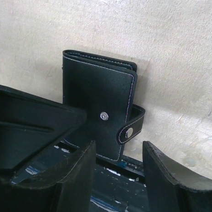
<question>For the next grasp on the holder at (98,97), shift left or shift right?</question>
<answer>left</answer>
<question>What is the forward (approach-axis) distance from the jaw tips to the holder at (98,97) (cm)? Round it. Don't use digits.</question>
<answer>six centimetres</answer>
